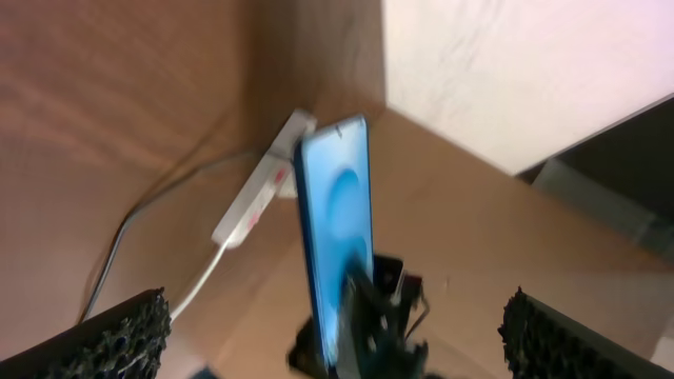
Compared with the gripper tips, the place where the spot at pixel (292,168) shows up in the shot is higher.
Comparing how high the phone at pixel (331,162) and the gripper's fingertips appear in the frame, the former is higher.
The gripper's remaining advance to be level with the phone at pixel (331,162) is 104 millimeters.
